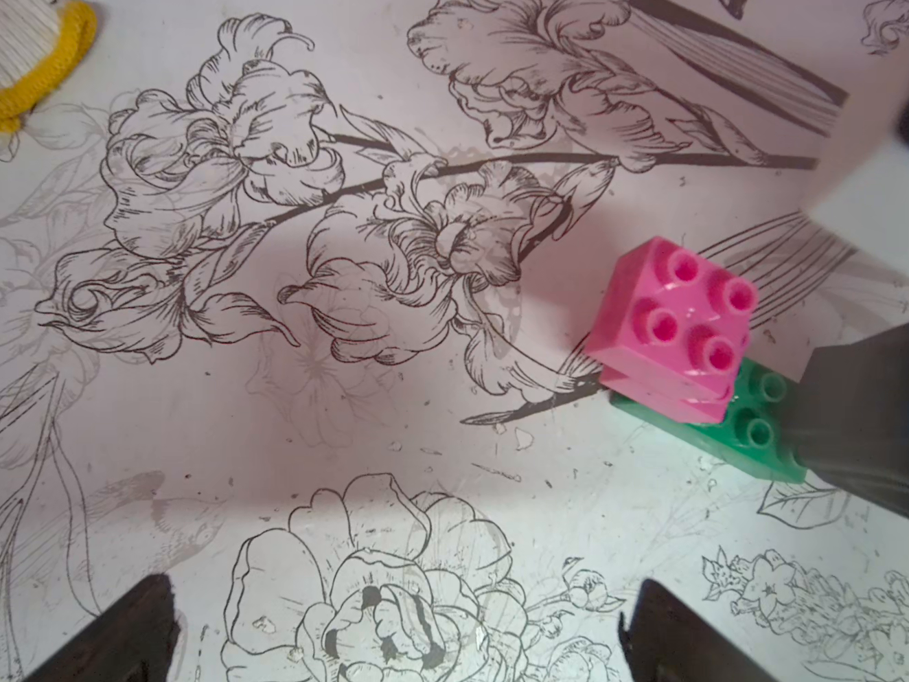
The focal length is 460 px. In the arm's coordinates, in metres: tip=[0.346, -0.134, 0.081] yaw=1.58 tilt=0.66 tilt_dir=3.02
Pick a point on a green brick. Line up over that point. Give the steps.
Green brick: pixel (743, 439)
Going straight down, the gripper lands at: (384, 534)
Error right in the image ≈ 0.120 m
Error up in the image ≈ 0.031 m
Image right, in the arm's axes = (cos(yaw), sin(yaw)) = (cos(1.58), sin(1.58)) = (-0.009, 1.000)
Image up, in the arm's axes = (-sin(yaw), cos(yaw)) = (-1.000, -0.009)
Move = error right × image right + error up × image up = 0.120 × (-0.009, 1.000) + 0.031 × (-1.000, -0.009) = (-0.032, 0.120) m
Goal = tip + move = (0.346, -0.134) + (-0.032, 0.120) = (0.314, -0.014) m
Distance to move = √((-0.032)² + 0.120²) = 0.124 m
Lined up before moving (within 0.02 m)? 0.124 ≥ 0.02, so no
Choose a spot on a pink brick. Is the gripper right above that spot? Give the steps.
Pink brick: pixel (669, 332)
Going straight down, the gripper lands at: (384, 534)
Error right in the image ≈ 0.072 m
Error up in the image ≈ 0.057 m
Image right, in the arm's axes = (cos(yaw), sin(yaw)) = (cos(1.58), sin(1.58)) = (-0.009, 1.000)
Image up, in the arm's axes = (-sin(yaw), cos(yaw)) = (-1.000, -0.009)
Move = error right × image right + error up × image up = 0.072 × (-0.009, 1.000) + 0.057 × (-1.000, -0.009) = (-0.058, 0.071) m
Goal = tip + move = (0.346, -0.134) + (-0.058, 0.071) = (0.288, -0.063) m
Distance to move = √((-0.058)² + 0.071²) = 0.092 m
Lined up (within 0.02 m)? 0.092 ≥ 0.02, so no
